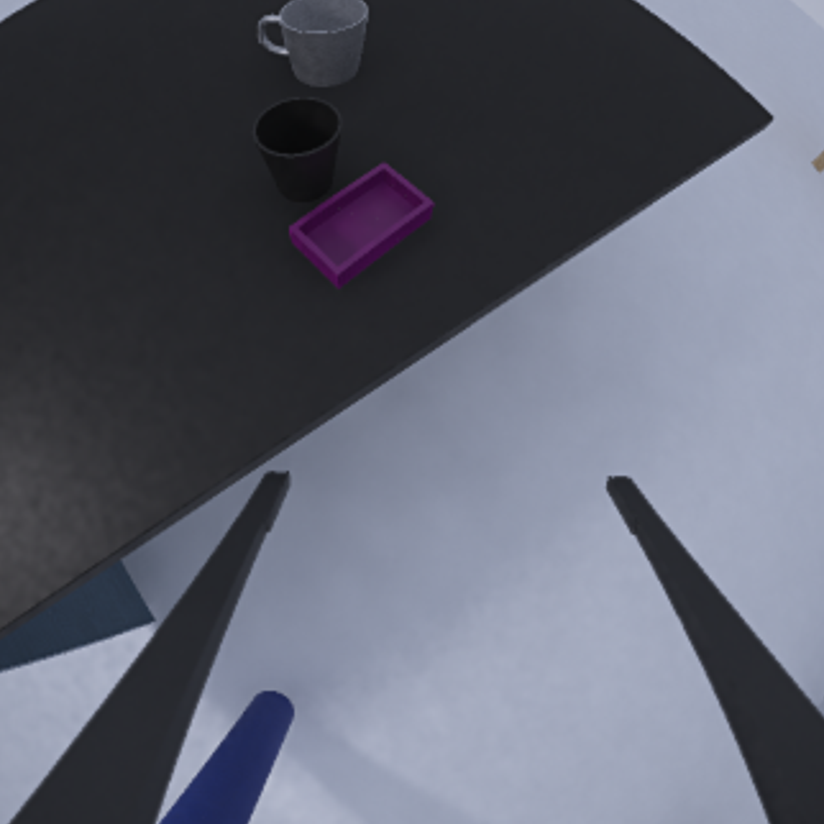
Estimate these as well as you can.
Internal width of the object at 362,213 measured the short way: 5.4 cm
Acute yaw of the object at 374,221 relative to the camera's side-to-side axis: 44°
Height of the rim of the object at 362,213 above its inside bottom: 1.9 cm
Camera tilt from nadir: 15°
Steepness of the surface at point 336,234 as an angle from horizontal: 1°
